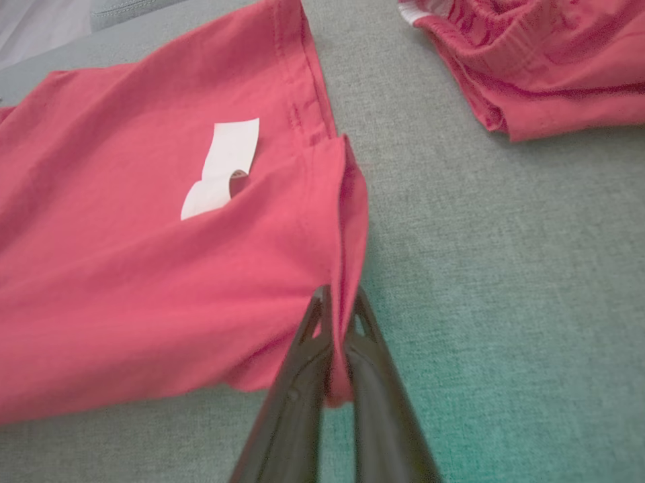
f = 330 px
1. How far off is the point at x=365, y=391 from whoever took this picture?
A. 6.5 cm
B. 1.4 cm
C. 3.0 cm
A
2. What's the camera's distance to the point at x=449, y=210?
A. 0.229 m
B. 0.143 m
B
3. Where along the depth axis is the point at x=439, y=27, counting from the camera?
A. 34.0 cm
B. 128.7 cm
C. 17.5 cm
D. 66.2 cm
C
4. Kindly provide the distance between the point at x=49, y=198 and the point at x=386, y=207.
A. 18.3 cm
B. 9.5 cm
A
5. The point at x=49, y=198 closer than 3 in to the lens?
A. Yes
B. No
B
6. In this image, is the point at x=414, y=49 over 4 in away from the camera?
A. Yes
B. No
A
